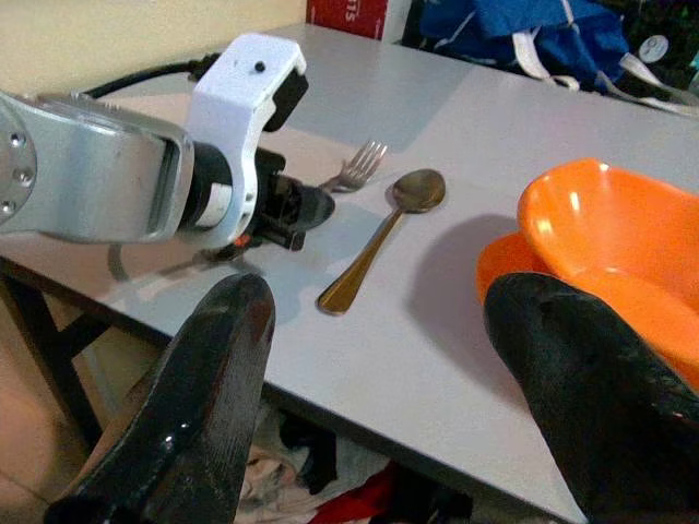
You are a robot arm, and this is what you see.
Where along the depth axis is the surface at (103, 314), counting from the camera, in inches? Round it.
It's roughly 10 inches from the lens.

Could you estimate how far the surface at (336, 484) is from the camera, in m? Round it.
Roughly 0.63 meters from the viewpoint.

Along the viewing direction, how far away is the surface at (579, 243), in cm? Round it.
Around 30 centimeters.

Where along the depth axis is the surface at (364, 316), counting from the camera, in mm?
Its depth is about 255 millimeters.

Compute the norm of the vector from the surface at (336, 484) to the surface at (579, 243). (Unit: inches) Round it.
It's about 20 inches.

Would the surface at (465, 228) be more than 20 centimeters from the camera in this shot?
yes

